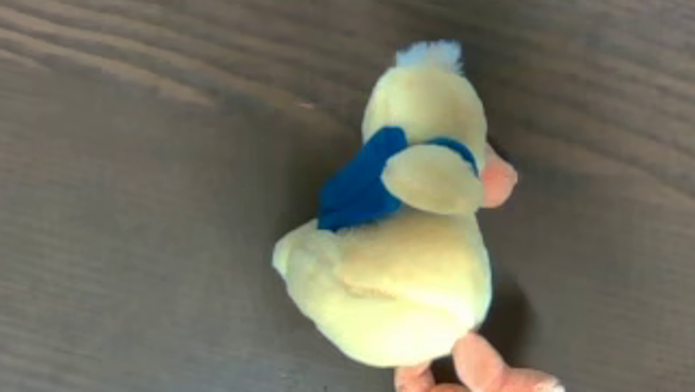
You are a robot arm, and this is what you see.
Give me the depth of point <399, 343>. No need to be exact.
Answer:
23 centimetres
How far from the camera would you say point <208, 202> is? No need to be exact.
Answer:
30 centimetres
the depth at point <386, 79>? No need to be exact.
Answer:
27 centimetres
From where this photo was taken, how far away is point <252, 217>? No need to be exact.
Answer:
30 centimetres
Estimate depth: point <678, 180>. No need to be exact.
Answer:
30 centimetres
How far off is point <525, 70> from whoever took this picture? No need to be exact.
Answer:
32 centimetres
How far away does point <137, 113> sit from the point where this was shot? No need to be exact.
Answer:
31 centimetres
